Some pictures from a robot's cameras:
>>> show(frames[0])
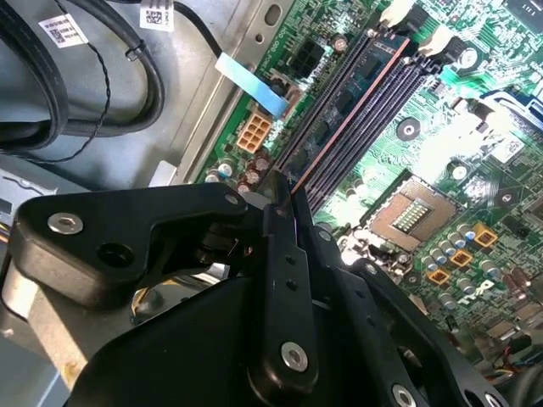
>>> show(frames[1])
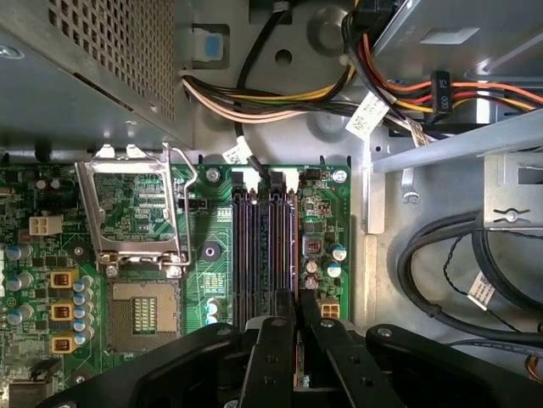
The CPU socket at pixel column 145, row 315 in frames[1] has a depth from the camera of 19.2 cm.
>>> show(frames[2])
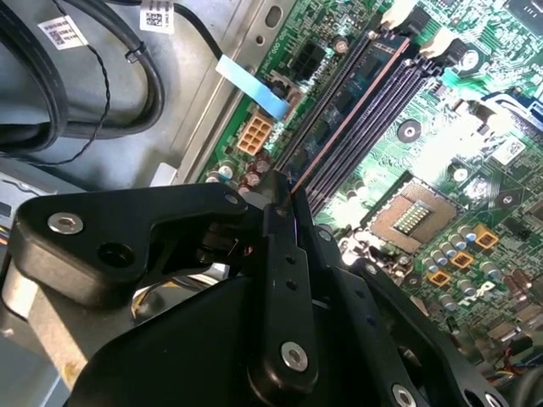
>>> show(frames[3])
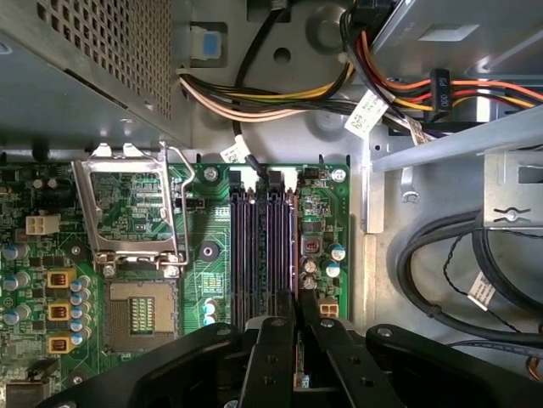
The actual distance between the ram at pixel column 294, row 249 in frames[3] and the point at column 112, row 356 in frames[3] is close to 12.1 cm.
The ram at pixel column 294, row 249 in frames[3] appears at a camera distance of 18.5 cm.
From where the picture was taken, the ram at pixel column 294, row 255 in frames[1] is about 18.7 cm away.
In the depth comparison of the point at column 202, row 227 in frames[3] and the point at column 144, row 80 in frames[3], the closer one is the point at column 144, row 80 in frames[3].
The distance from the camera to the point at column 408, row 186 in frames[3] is 18.4 cm.
